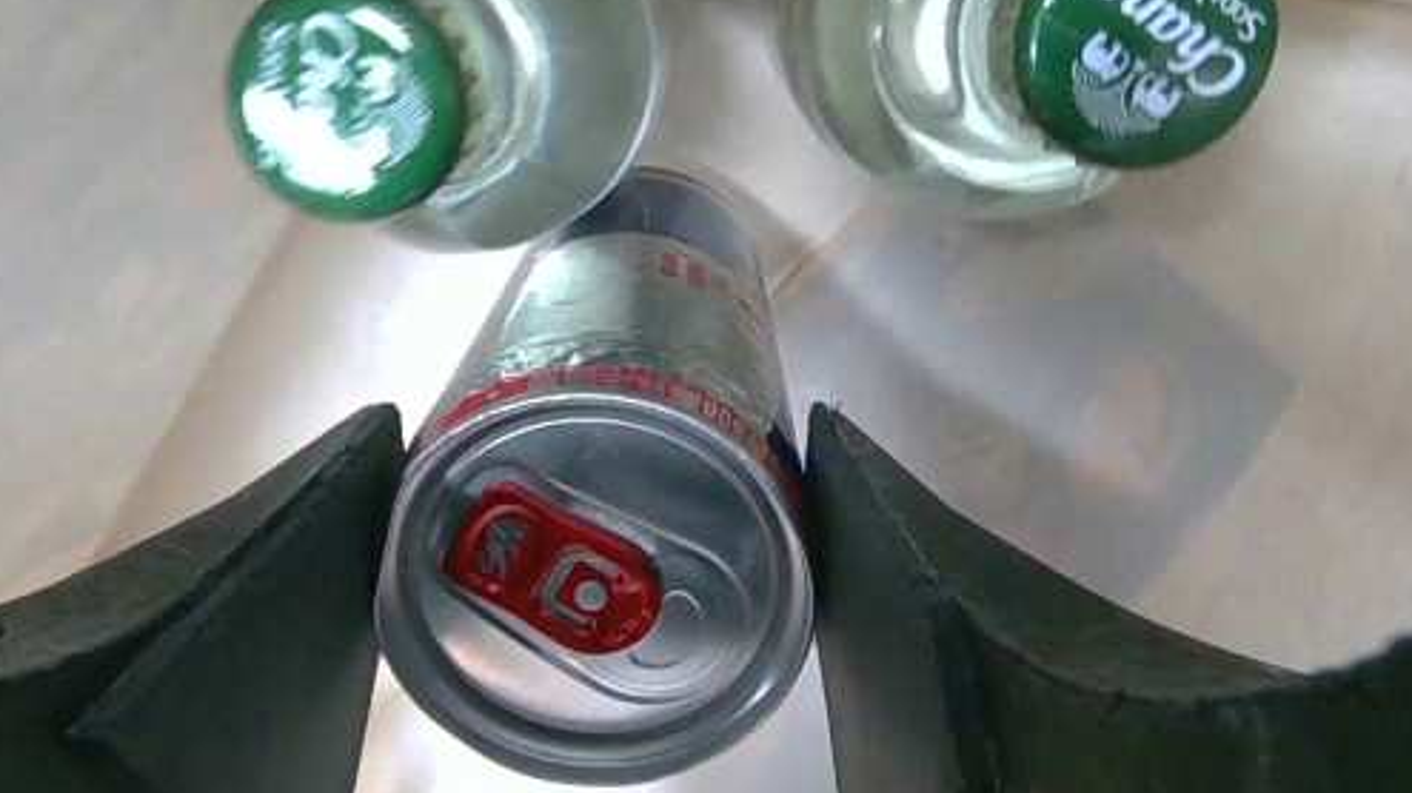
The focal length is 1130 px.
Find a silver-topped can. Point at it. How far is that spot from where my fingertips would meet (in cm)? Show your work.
Where the fingertips would meet: at (601, 433), depth ~ 14.9 cm
Silver-topped can: at (597, 611), depth ~ 12.8 cm
Ahead = object depth - fingertip depth = 12.8 - 14.9 = -2.1 cm
Right of the fingertips ~ 0.0 cm
Down from the fingertips ~ 1.8 cm
Total distance = sqrt(ahead**2 + right**2 + down**2) = sqrt((-2.1)**2 + 0.0**2 + 1.8**2) = 2.8 cm
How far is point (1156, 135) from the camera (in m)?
0.117
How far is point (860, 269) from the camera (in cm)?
26.9
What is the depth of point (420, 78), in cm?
11.9
